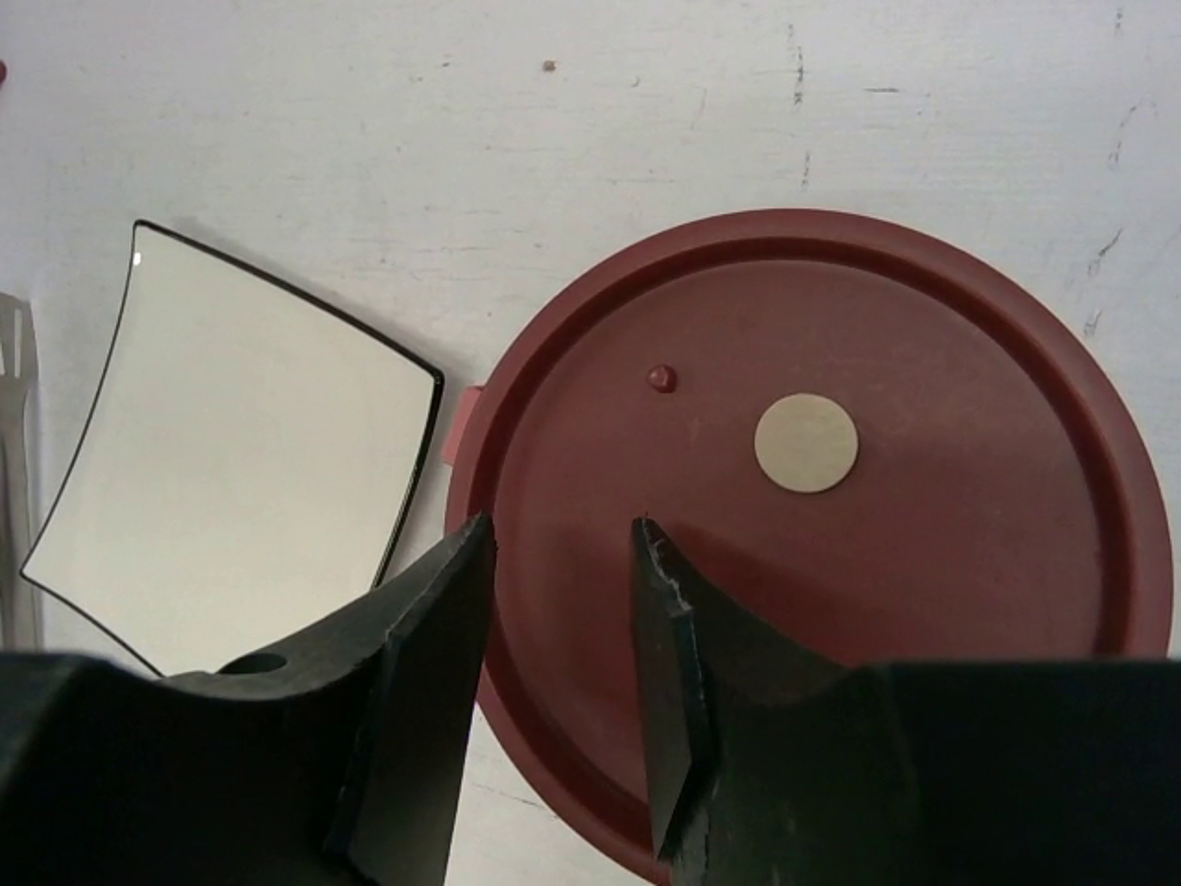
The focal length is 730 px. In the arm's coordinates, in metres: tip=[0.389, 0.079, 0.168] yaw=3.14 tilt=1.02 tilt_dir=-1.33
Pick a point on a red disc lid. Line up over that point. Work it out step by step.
Red disc lid: pixel (993, 526)
Spot straight below the gripper: (600, 532)
Offset right in the image ~ 0.083 m
Offset up in the image ~ 0.002 m
Image right, in the arm's axes = (cos(yaw), sin(yaw)) = (cos(3.14), sin(3.14)) = (-1.000, 0.002)
Image up, in the arm's axes = (-sin(yaw), cos(yaw)) = (-0.002, -1.000)
Move = offset right * image right + offset up * image up = 0.083 * (-1.000, 0.002) + 0.002 * (-0.002, -1.000) = (-0.083, -0.002) m
New position = tip + move = (0.389, 0.079) + (-0.083, -0.002) = (0.306, 0.077) m
Distance to move = sqrt((-0.083)**2 + (-0.002)**2) = 0.083 m
Lined up already (within 0.02 m)? 0.083 >= 0.02, so no
